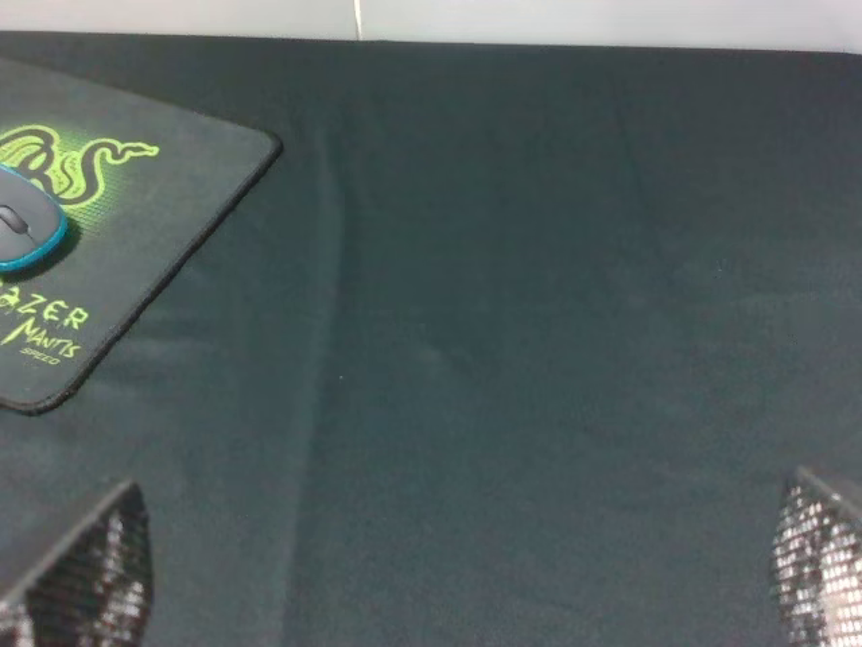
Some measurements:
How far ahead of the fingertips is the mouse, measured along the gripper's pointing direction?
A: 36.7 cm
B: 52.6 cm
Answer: A
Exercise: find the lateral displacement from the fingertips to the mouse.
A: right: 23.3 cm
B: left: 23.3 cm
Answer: B
